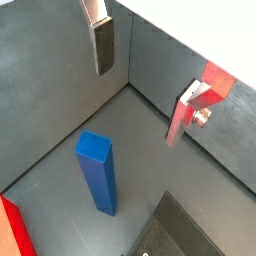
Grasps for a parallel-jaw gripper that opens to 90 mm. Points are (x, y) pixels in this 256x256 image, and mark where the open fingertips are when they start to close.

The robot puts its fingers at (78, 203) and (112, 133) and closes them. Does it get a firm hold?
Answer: Yes

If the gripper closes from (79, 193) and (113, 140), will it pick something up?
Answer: Yes

